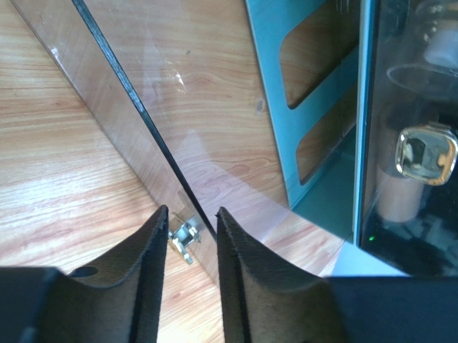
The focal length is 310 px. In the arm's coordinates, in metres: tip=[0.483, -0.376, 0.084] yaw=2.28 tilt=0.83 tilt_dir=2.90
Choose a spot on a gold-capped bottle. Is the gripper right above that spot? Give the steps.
Gold-capped bottle: at (400, 198)
Going straight down, the gripper lands at: (124, 171)
Offset right in the image ≈ 0.160 m
Offset up in the image ≈ -0.029 m
Image right, in the arm's axes = (cos(yaw), sin(yaw)) = (cos(2.28), sin(2.28)) = (-0.651, 0.759)
Image up, in the arm's axes = (-sin(yaw), cos(yaw)) = (-0.759, -0.651)
Move = offset right * image right + offset up * image up = 0.160 * (-0.651, 0.759) + (-0.029) * (-0.759, -0.651) = (-0.082, 0.140) m
Target = tip + move = (0.483, -0.376) + (-0.082, 0.140) = (0.401, -0.236) m
Length of the move = sqrt((-0.082)^2 + 0.140^2) = 0.162 m
Lined up (within 0.02 m)? 0.162 >= 0.02, so no
